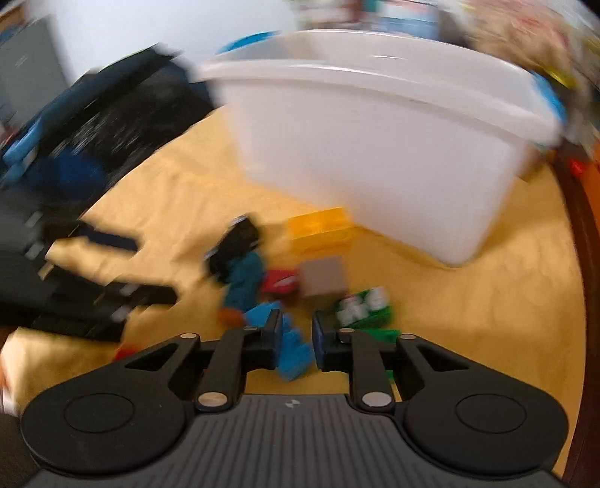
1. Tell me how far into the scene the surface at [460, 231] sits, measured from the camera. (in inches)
About 6.4 inches.
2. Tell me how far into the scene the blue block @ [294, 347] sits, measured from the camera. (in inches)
About 6.1 inches.
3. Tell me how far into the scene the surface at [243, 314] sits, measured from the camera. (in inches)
About 7.1 inches.
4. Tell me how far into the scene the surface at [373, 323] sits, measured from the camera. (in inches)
About 6.5 inches.
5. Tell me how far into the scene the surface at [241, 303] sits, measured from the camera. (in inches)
About 7.3 inches.
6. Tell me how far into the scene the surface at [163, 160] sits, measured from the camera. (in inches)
About 13.6 inches.
